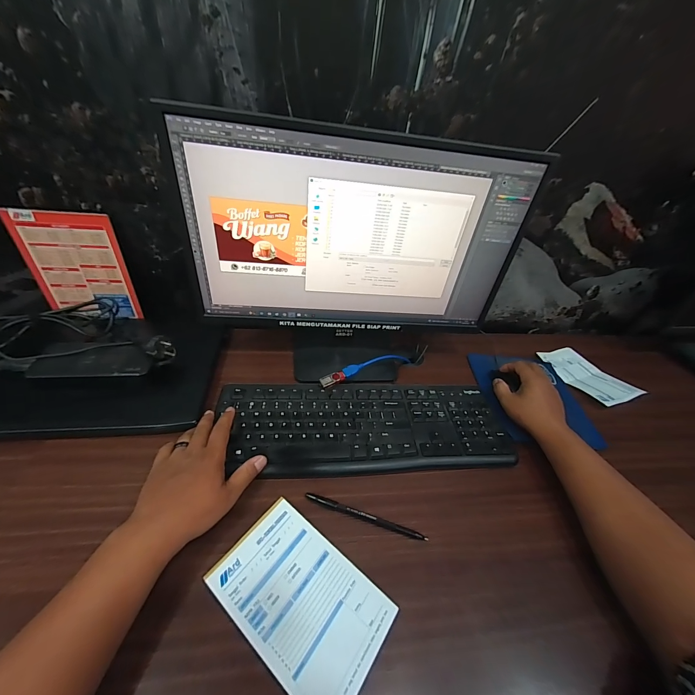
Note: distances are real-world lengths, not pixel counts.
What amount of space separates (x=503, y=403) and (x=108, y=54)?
0.74 meters

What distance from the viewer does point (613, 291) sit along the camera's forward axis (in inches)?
28.15

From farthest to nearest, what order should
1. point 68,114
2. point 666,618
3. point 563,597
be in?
1. point 68,114
2. point 563,597
3. point 666,618

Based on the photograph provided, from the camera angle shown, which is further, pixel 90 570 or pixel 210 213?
pixel 210 213

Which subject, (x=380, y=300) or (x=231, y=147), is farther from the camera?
(x=380, y=300)

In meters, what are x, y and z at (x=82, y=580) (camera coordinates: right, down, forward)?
(-0.212, 0.187, 0.241)

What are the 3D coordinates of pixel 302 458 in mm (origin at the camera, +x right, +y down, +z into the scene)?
(-59, 148, 403)

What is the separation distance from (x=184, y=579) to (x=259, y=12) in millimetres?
650

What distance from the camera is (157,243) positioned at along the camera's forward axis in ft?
1.77

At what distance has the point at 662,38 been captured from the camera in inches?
16.85

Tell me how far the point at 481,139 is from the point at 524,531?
570 millimetres

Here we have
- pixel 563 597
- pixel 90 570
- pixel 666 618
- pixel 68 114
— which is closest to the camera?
pixel 90 570

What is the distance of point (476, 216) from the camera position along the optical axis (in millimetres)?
439

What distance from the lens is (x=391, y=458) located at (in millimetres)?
416

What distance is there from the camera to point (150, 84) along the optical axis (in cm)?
39.9

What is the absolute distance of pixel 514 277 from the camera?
656mm

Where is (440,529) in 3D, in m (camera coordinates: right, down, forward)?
(0.113, 0.222, 0.367)

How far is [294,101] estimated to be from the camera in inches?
16.74

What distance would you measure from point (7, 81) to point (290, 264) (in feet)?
1.36

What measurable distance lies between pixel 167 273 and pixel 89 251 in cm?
11.5

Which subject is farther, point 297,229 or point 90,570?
point 297,229

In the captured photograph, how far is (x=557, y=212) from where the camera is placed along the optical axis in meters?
0.57

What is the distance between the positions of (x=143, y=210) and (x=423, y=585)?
66.1 centimetres
